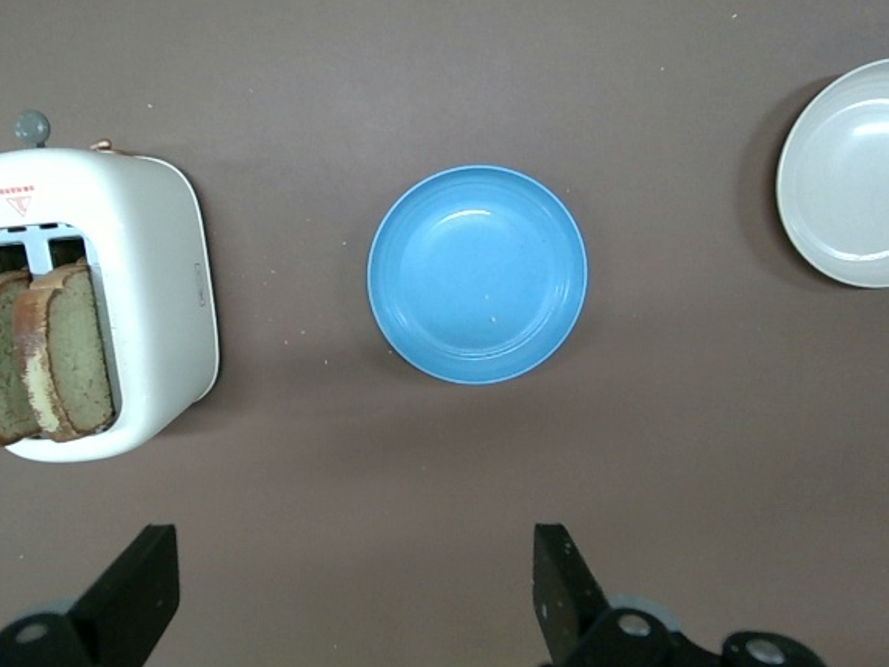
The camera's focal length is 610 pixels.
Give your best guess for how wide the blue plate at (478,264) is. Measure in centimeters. Approx. 19.9 cm
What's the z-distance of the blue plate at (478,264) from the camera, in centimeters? Approx. 56.1 cm
